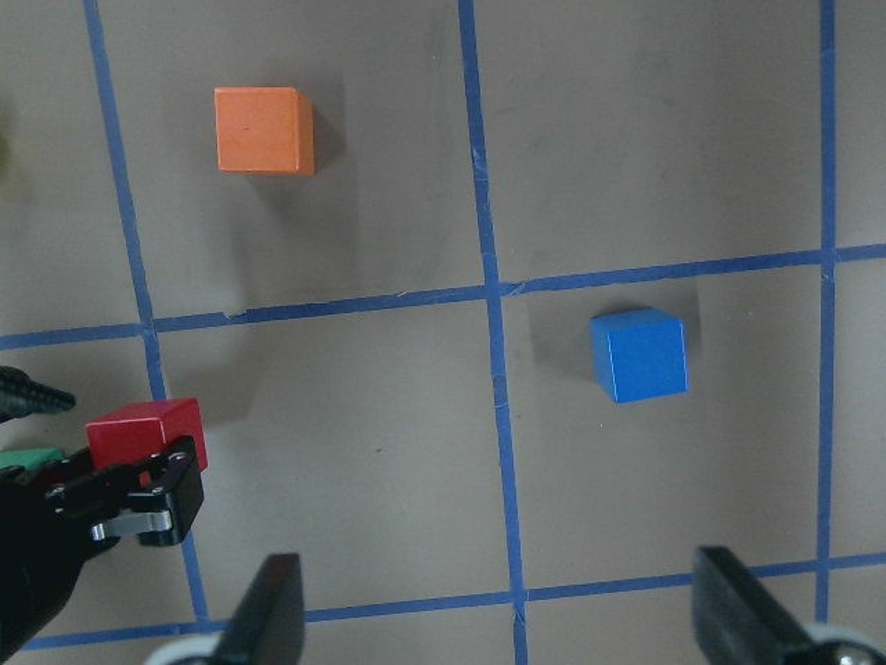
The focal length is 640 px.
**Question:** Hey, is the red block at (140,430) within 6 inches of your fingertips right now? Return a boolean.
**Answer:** False

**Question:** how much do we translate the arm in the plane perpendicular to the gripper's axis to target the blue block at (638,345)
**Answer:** The move is 4.4 inches to the right and 0.8 inches up.

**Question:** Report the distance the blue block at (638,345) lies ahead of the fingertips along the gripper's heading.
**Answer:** Approximately 10.1 inches.

